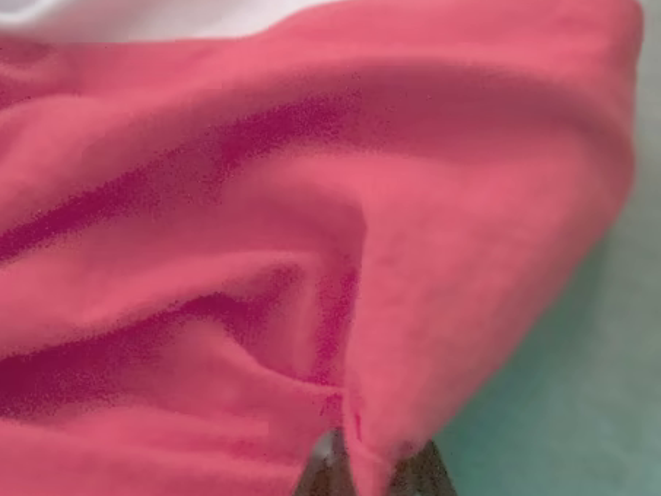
Q: What's the distance between the garment seen at (86, 289) and pixel (546, 487) (mm)? A rough figure will do. Digits only.
A: 92
Q: what is distance of the garment seen at (86, 289) to the camera
I need it in mm. A rough figure will do. Digits only.
A: 140
Q: Answer this for the image: pixel (64, 317) closer to the camera than pixel (546, 487)? (Y/N)
A: N
Q: If I drew a straight line from pixel (212, 320) to pixel (647, 314), how long would it be (mm)? A rough figure will do. Digits only.
A: 78
Q: How far off is pixel (647, 314) from whoever took this picture (mm)? A rough figure will do. Digits only.
A: 125
Q: What's the spatial distance between pixel (118, 257) and pixel (92, 274) (mm)? A rough figure will do. Digits only.
A: 6
Q: What is the true 3D distance from pixel (64, 317) to pixel (615, 273) (mm)? A rough figure will do. Digits only.
A: 102
